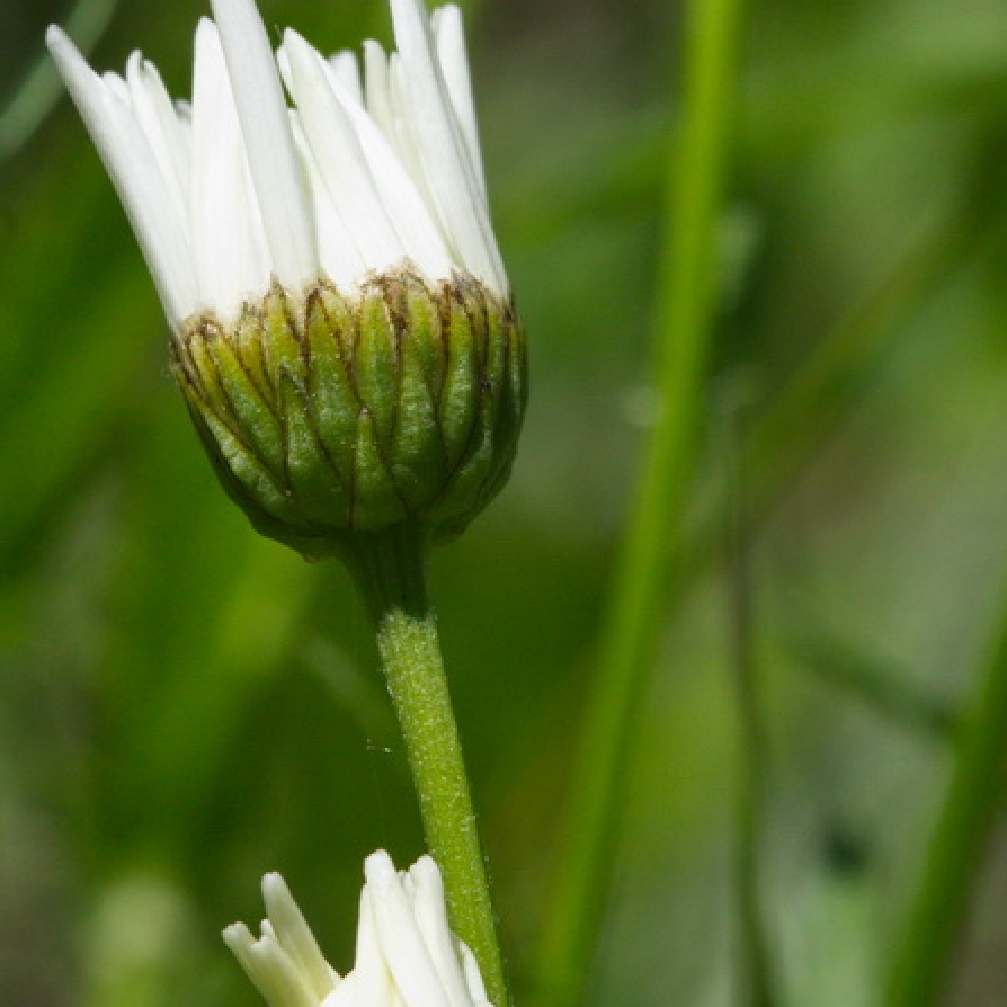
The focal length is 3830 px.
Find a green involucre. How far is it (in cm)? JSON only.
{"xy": [359, 406], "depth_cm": 14.3}
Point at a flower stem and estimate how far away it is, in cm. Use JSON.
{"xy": [431, 731], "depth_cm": 13.8}
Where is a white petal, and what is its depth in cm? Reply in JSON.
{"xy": [262, 125], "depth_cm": 14.3}
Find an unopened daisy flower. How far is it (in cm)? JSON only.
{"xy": [323, 266], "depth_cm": 14.5}
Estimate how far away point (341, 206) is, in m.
0.145
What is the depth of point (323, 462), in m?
0.144
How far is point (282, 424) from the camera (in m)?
0.144
